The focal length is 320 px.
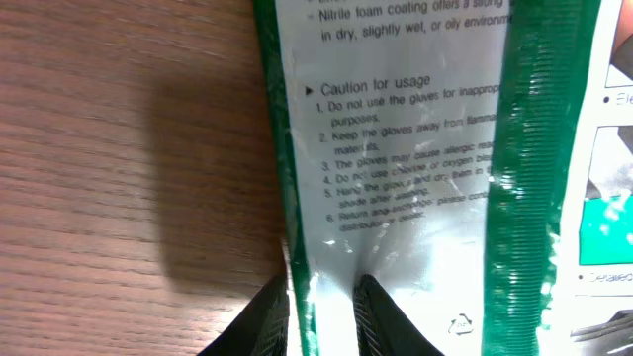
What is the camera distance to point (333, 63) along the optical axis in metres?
0.074

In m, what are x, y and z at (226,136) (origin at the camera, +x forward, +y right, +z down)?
(0.081, -0.023, -0.010)

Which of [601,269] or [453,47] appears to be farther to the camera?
[601,269]

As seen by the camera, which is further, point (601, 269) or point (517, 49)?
point (601, 269)

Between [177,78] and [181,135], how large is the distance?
14mm

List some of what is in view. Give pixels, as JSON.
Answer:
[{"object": "green-edged film", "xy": [415, 149]}]

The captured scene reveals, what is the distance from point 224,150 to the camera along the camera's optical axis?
8.2 centimetres

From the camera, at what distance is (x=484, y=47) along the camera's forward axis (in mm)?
76

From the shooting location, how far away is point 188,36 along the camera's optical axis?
73mm

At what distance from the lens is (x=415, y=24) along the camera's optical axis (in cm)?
7.2

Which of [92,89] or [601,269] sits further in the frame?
[601,269]

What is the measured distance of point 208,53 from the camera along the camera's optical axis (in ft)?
0.246

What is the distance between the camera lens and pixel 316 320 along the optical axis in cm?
9.6

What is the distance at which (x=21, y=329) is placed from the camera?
0.088 metres

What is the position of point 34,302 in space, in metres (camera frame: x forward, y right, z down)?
(0.086, -0.077, 0.034)

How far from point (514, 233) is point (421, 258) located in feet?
0.093

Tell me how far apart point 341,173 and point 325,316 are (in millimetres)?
45
